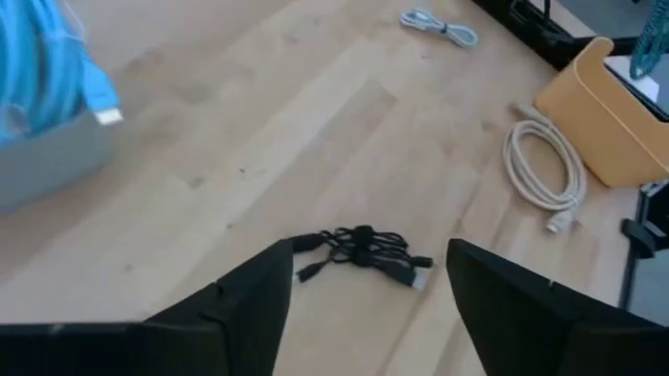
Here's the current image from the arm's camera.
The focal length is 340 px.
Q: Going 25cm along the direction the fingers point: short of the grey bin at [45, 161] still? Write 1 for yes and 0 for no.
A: 0
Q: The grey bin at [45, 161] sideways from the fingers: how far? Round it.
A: Should be 0.22m left.
